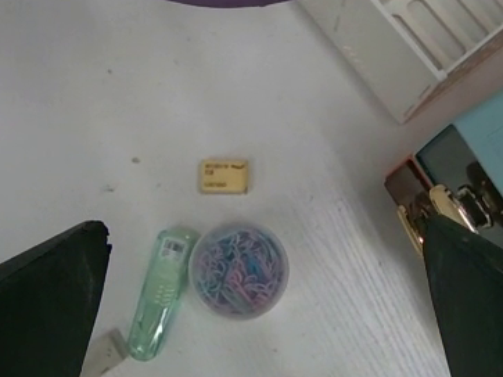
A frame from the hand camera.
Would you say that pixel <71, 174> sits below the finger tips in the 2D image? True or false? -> False.
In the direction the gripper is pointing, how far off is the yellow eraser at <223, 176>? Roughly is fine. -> Around 15 cm.
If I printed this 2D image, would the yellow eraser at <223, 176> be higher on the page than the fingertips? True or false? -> True.
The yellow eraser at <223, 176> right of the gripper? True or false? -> False.
